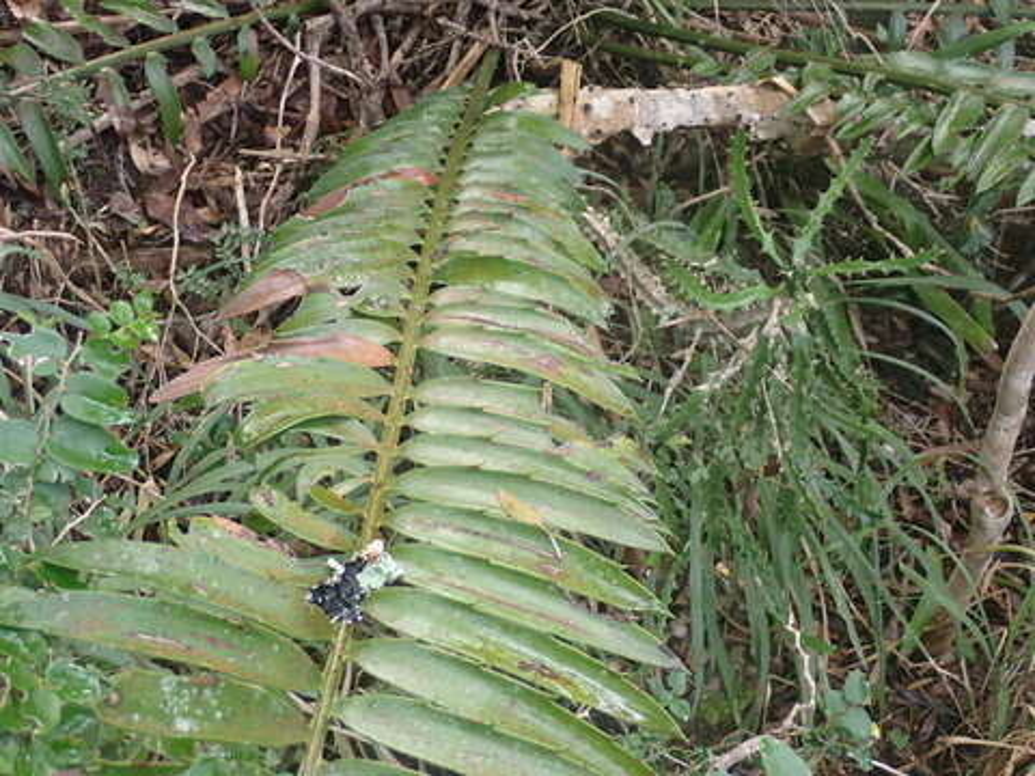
Input: Let me know whether the green leaflet located at (518, 654) exceeds 0.05 metres in width.
Output: No.
Input: Which is farther out, the dry brown leaf located at (363, 182) or the green leaflet located at (518, 654)?
Output: The dry brown leaf.
Input: What's the real length of the green leaflet located at (518, 654), longest dimension in meters?
Output: 0.16 metres.
